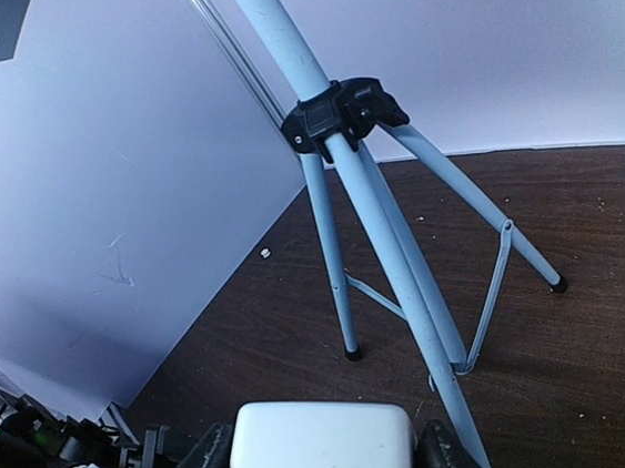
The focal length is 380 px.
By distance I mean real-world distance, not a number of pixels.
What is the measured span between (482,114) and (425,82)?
0.116 metres

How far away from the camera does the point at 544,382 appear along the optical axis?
0.948 ft

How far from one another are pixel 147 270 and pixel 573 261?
710mm

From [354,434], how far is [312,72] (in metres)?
0.166

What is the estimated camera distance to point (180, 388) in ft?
1.855

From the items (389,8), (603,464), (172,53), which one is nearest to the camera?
(603,464)

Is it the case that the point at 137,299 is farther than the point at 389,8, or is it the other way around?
the point at 137,299

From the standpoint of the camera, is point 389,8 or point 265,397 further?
point 389,8

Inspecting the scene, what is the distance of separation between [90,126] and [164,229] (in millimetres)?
253

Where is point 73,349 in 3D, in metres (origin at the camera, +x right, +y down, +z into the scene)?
(-0.449, 0.215, 0.587)

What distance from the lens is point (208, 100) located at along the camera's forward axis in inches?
30.44

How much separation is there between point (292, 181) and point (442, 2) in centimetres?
56.6

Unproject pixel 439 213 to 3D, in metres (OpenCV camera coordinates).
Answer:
(0.194, -0.032, 0.558)

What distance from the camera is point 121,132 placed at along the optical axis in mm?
648

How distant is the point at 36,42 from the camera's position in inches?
19.98

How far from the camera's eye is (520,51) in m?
0.470

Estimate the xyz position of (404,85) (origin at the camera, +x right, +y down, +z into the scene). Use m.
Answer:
(0.169, -0.273, 0.645)

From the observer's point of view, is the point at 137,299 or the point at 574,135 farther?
the point at 137,299

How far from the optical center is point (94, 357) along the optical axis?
0.615 meters

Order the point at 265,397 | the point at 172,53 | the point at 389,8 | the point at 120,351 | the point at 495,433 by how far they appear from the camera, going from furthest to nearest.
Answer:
1. the point at 172,53
2. the point at 120,351
3. the point at 389,8
4. the point at 265,397
5. the point at 495,433

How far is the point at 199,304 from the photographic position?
770 mm

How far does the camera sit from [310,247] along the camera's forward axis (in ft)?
2.220

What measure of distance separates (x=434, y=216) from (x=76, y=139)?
0.642m
